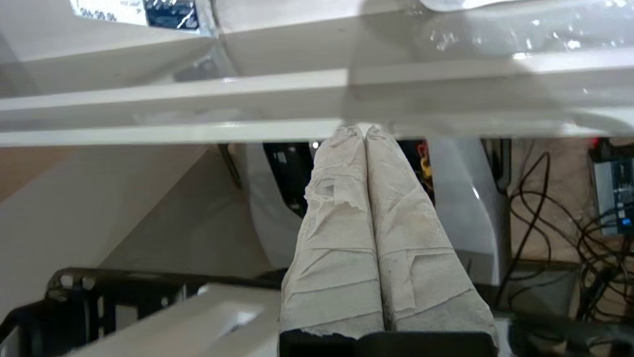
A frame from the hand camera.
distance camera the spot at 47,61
approximately 617 mm
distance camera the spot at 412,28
approximately 378 mm
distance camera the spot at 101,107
approximately 400 mm
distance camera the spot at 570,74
approximately 269 mm
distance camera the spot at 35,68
approximately 599 mm
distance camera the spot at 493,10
approximately 366 mm
